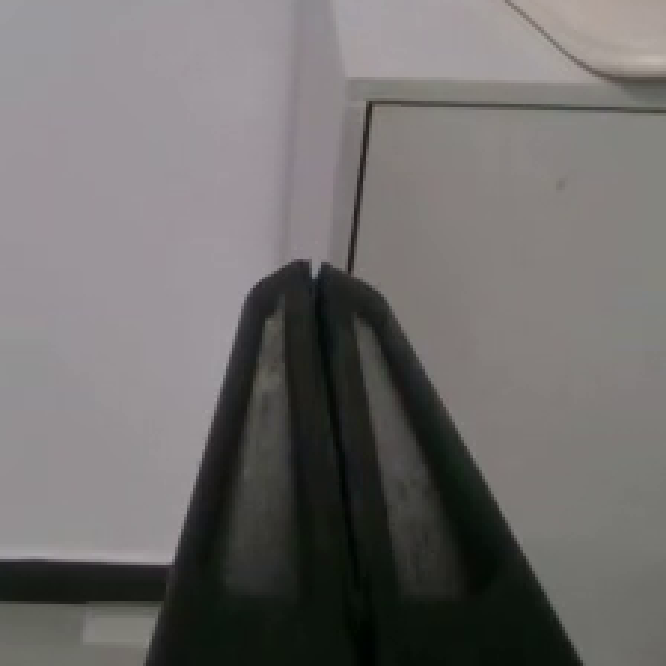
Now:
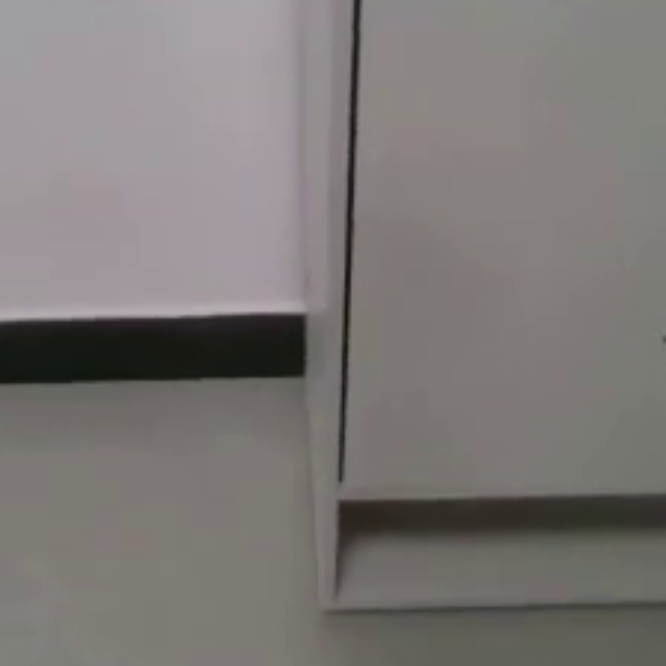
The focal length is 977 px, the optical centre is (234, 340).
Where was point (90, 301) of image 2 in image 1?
[80, 549]
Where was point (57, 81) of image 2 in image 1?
[70, 407]
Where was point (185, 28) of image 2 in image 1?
[181, 381]
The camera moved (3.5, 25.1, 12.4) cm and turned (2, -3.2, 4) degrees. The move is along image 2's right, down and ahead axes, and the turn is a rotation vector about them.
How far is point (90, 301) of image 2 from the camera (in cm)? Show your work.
Match in image 1: (80, 549)
Lens distortion: small
Without the rotation = (80, 549) rotated by (-2, 3.2, -4) degrees = (151, 592)
Disparity in y = 592 - 301 = 291 px
Pixels from centre = 592 - 340 = 252 px
Depth = (focal length * move down - pixels from centre * move ahead) / disparity = (977 * 25.1 - 252 * 12.4) / 291 = (24522.7 - 3124.8) / 291 = 21397.9 / 291 = 73.5 cm
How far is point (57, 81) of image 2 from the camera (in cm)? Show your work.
Match in image 1: (70, 407)
Lens distortion: small
Without the rotation = (70, 407) rotated by (-2, 3.2, -4) degrees = (131, 450)
Disparity in y = 450 - 81 = 369 px
Pixels from centre = 450 - 340 = 110 px
Depth = (focal length * move down - pixels from centre * move ahead) / disparity = (977 * 25.1 - 110 * 12.4) / 369 = (24522.7 - 1364) / 369 = 23158.7 / 369 = 62.8 cm
